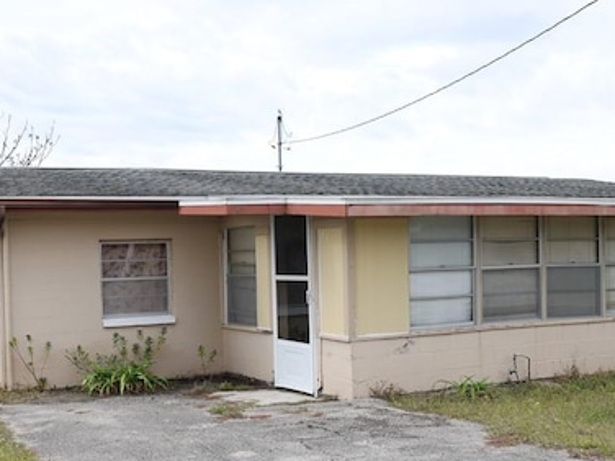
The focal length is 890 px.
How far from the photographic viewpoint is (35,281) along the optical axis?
11339 millimetres

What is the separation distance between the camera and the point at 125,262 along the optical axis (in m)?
12.0

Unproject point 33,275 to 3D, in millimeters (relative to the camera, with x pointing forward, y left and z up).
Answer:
(11335, 3518, -578)

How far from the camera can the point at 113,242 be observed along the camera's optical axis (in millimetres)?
11886

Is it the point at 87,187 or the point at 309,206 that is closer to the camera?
the point at 309,206

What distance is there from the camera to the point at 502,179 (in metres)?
16.2

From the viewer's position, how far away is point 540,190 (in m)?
12.9

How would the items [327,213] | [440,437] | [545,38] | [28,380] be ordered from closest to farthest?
[440,437], [327,213], [28,380], [545,38]

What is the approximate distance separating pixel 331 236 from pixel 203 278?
2.87m

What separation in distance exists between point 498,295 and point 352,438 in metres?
3.89

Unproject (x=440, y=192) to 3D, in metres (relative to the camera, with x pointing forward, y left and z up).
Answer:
(11.35, -1.69, 0.48)

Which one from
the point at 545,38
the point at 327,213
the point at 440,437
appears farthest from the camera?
the point at 545,38

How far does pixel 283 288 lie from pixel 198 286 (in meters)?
1.87

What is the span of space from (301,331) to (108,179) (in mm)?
4320

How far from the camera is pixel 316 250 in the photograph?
1035 cm

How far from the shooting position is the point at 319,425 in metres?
8.59

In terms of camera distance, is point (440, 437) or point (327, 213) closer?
point (440, 437)

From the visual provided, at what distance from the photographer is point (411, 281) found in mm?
10442

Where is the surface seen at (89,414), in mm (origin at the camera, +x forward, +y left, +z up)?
(9558, 2379, -2004)

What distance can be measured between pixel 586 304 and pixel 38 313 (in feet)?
23.6

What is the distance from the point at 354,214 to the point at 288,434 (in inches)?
98.7

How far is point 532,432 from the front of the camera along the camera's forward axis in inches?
318

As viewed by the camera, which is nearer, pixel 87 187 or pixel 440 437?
pixel 440 437
